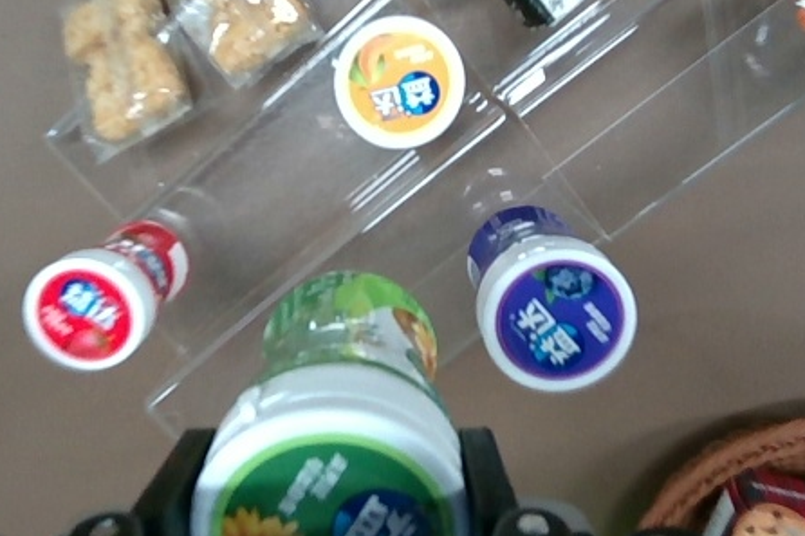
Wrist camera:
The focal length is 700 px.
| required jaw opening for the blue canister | 5.3 cm |
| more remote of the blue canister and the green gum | the blue canister |
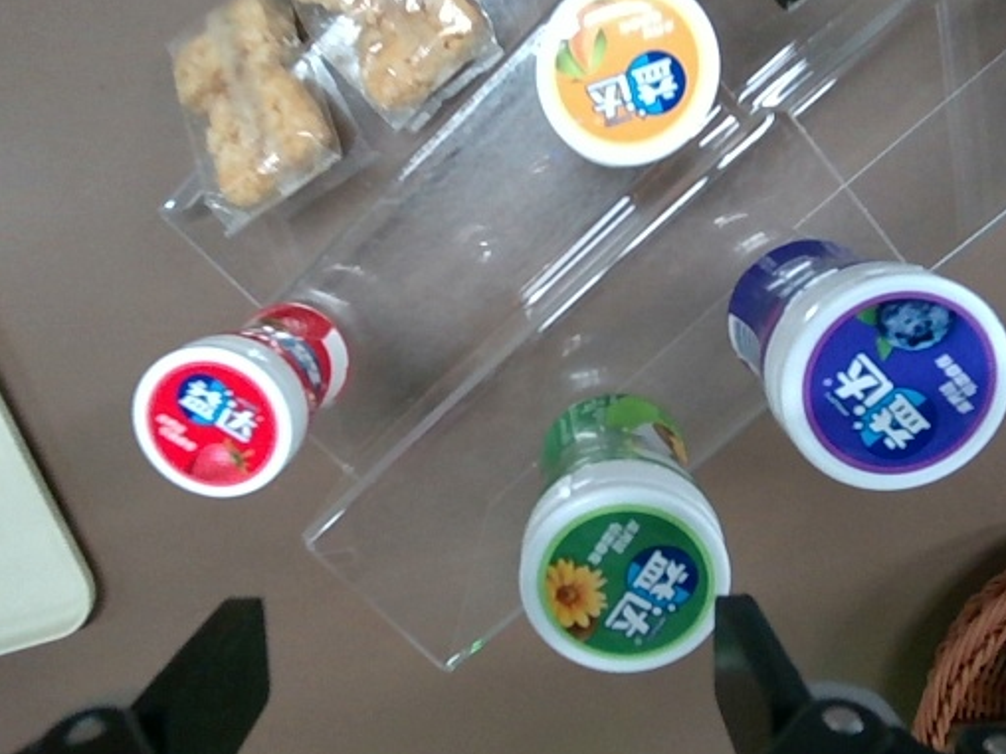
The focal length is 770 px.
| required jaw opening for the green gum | 5.2 cm |
